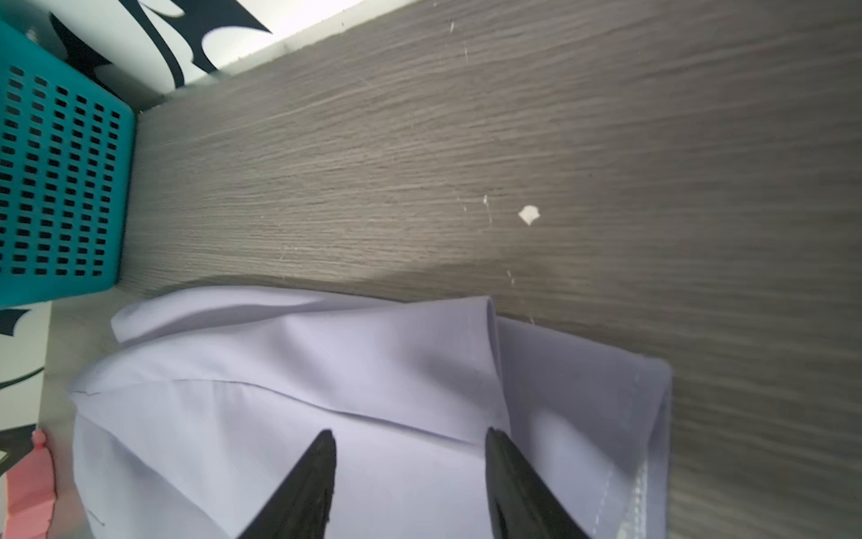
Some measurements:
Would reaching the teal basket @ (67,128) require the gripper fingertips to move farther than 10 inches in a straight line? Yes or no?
yes
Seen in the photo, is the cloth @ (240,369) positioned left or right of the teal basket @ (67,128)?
right
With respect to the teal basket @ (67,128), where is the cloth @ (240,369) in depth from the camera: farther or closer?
closer
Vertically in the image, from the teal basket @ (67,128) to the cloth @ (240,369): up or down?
down
